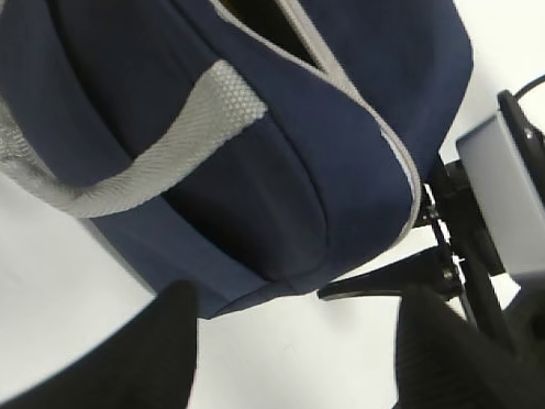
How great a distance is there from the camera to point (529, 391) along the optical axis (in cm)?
7.6

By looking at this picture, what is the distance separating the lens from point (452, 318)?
10.0cm

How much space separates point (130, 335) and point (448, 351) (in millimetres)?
53

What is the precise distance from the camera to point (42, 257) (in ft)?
1.073

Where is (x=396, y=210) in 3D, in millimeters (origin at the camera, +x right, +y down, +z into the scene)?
(39, 2, 168)

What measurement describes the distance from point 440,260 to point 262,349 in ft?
0.519

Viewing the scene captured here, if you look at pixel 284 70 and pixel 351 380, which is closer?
pixel 284 70

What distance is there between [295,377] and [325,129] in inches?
9.96

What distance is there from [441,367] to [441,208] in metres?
0.162

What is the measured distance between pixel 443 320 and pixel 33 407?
67 mm

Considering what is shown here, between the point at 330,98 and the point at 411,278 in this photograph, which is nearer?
the point at 330,98

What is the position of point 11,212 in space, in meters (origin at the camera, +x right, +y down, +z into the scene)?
(-0.153, 0.005, 0.327)

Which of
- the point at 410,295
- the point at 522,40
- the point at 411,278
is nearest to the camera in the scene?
the point at 410,295

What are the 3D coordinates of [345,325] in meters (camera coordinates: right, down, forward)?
(0.052, 0.087, 0.388)

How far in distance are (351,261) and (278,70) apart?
6.7 centimetres

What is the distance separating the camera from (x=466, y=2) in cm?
51.6

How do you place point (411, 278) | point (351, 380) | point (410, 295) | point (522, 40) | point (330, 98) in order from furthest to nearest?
point (522, 40)
point (351, 380)
point (411, 278)
point (330, 98)
point (410, 295)

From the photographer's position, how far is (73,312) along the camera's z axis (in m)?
0.326

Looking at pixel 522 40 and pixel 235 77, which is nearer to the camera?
pixel 235 77

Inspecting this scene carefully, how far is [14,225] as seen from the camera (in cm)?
32.6

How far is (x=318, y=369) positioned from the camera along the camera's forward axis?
372 millimetres

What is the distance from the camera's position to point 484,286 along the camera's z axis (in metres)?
0.236

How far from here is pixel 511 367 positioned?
3.29 inches
